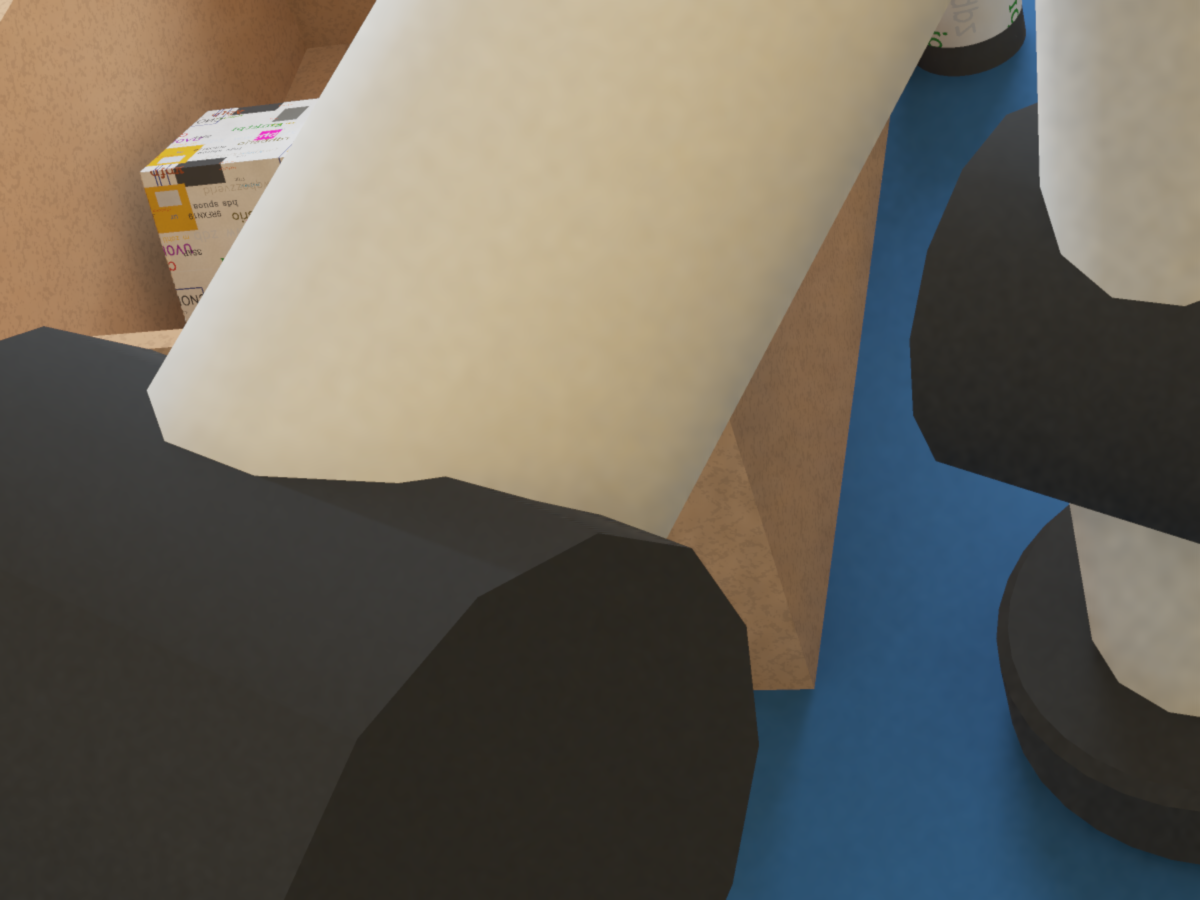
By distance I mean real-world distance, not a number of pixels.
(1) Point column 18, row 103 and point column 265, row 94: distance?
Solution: 0.209 m
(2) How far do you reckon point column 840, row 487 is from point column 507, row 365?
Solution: 0.471 m
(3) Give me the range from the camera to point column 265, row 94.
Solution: 1.001 m
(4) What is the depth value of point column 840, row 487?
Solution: 0.756 m
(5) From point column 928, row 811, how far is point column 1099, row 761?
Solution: 0.065 m
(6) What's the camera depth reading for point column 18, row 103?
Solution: 0.804 m
